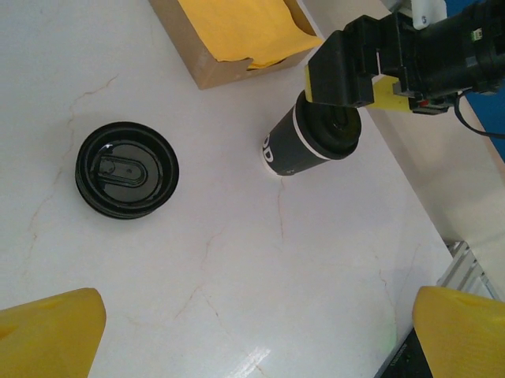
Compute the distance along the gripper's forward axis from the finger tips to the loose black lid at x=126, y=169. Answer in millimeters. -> 208 mm
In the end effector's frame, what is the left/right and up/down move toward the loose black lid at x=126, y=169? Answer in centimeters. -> Left by 13 cm, down by 4 cm
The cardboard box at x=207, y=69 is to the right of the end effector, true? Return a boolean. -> False
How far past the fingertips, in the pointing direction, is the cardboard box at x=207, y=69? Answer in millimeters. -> 339 mm
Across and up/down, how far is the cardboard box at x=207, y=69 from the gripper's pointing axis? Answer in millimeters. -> Left by 61 mm, up by 39 mm
